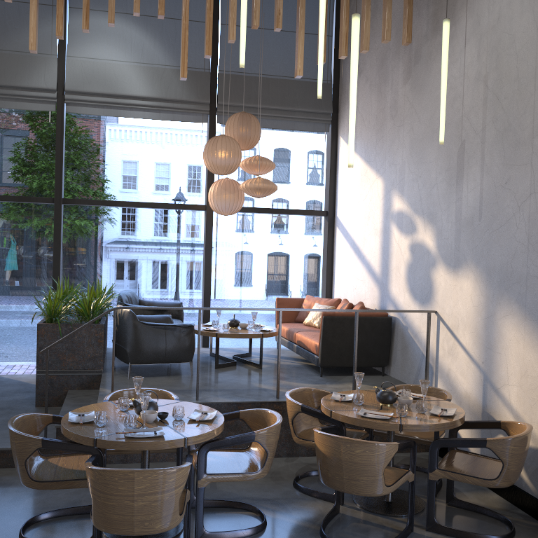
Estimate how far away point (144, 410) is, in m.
3.961
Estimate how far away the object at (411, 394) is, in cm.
517.5
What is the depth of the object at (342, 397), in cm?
499.5
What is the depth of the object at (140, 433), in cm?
385.6
